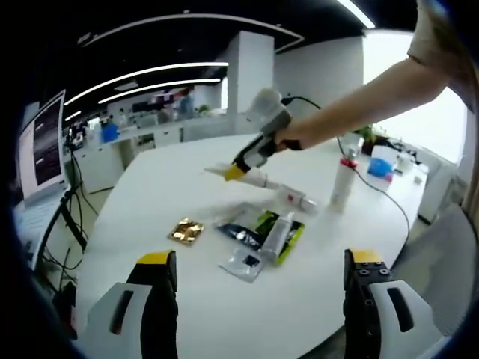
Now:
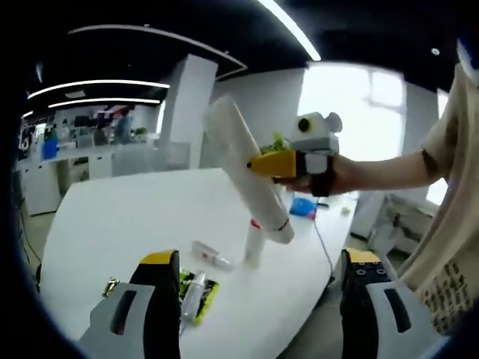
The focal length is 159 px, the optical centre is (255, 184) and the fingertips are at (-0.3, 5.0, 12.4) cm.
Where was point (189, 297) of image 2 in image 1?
[276, 233]
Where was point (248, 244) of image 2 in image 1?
[336, 188]
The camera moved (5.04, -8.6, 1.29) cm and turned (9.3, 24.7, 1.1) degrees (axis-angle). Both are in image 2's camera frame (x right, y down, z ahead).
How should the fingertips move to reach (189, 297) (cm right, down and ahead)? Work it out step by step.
In image 1: (276, 233)
Lens distortion: too large to triangulate
Estimated depth: about 22.0 cm
Right of the camera: about -12.1 cm
Down from the camera: about 20.9 cm
From the fingertips = (right, down, depth) - fingertips = (-12.1, 20.9, 22.0) - (-0.3, 5.0, 12.4) = (-11.8, 15.9, 9.6) cm
Between the fingers? no
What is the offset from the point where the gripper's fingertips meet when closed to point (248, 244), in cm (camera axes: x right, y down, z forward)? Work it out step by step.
In image 1: (336, 188)
Lens distortion: too large to triangulate
Estimated depth: about 37.4 cm
Right of the camera: about -1.6 cm
Down from the camera: about 15.0 cm
From the fingertips = (right, down, depth) - fingertips = (-1.6, 15.0, 37.4) - (-0.3, 5.0, 12.4) = (-1.3, 10.0, 25.0) cm
Between the fingers? no
